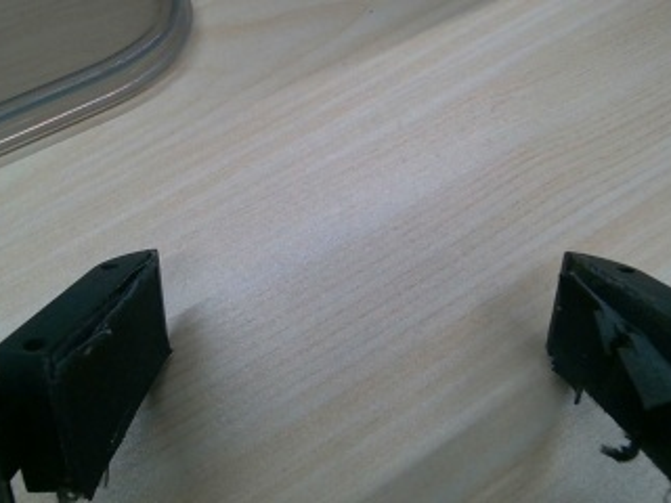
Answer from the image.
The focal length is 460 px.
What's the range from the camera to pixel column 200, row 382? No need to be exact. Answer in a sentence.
That's 4in.
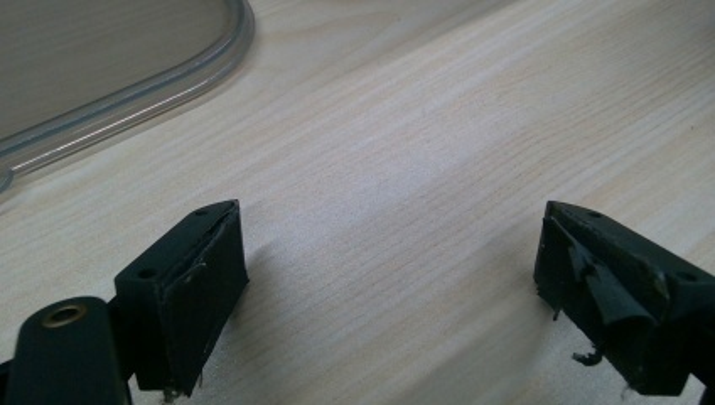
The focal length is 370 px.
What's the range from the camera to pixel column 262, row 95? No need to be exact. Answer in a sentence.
That's 5in.
